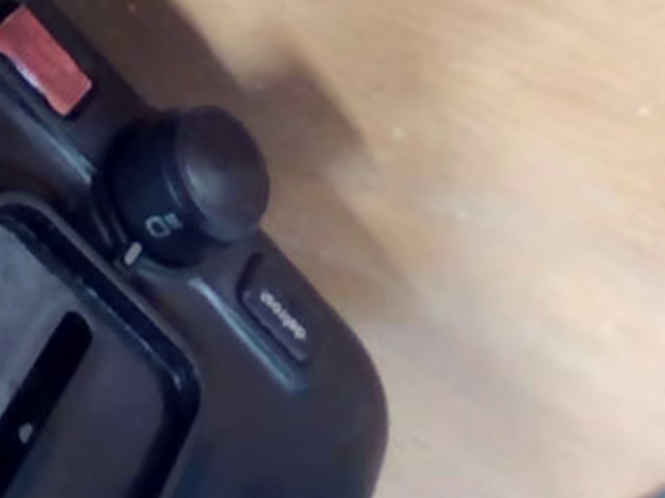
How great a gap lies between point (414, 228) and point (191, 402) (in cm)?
9.9

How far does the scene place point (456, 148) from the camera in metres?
0.314

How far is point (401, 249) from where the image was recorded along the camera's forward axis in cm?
34.7

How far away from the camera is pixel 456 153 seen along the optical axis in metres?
0.315

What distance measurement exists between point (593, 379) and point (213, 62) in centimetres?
15.0

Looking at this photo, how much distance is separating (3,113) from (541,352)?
0.603 ft

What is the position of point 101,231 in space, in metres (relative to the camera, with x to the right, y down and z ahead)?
(-0.052, -0.004, 0.262)

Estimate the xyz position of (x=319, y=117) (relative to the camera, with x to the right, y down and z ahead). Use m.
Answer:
(-0.003, -0.036, 0.321)

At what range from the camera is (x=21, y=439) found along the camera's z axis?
233 mm

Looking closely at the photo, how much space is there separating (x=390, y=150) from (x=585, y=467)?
5.42 inches

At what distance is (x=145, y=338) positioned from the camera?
10.48 inches

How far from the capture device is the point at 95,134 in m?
0.268

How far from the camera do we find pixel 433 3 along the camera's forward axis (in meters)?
0.284

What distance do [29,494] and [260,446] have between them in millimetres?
67

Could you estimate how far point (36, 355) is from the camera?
0.241 m

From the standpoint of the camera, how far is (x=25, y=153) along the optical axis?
9.90 inches

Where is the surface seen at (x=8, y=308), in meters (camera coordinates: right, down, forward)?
(-0.066, 0.012, 0.238)
